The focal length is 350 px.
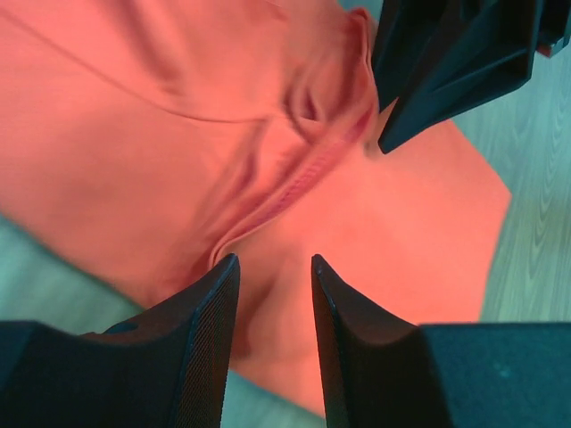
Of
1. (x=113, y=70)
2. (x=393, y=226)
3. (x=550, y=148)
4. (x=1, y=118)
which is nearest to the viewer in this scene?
(x=1, y=118)

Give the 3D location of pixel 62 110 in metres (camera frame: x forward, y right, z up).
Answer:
(0.132, -0.086, 0.042)

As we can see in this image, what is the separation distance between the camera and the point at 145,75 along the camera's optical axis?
150mm

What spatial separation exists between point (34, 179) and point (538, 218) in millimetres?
408

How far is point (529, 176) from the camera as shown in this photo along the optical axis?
1.134ft

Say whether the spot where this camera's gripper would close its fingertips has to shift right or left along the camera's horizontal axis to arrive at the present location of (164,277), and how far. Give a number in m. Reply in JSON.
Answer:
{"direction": "left", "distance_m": 0.046}

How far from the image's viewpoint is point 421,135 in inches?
9.63

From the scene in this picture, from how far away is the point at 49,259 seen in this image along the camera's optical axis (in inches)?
5.12

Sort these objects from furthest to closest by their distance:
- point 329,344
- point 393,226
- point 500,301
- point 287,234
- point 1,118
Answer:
point 500,301 > point 393,226 > point 287,234 > point 1,118 > point 329,344

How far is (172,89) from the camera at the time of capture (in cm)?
15.4

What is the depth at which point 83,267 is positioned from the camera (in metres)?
0.134

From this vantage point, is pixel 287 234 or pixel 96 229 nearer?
pixel 96 229

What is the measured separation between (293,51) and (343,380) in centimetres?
17.9

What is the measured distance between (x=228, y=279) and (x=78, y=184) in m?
0.070

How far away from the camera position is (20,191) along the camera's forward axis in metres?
0.124

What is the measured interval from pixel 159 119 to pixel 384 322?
0.414 ft

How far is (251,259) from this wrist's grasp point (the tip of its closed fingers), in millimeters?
19

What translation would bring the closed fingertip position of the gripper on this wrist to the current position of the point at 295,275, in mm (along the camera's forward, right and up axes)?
(26, 10, -12)

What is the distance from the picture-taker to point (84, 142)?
0.135 metres

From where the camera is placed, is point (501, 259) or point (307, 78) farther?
point (501, 259)

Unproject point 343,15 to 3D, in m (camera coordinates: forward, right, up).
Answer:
(0.215, 0.035, 0.126)

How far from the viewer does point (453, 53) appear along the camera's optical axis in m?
0.157

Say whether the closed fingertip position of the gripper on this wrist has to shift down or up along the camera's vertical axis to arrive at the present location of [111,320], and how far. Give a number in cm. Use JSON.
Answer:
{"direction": "down", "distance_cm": 2.4}

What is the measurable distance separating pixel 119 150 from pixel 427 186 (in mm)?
195

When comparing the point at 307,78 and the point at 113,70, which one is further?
the point at 307,78

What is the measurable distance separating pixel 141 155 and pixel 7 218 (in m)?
0.052

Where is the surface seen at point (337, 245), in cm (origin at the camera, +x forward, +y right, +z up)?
(19.2, 2.7, -1.5)
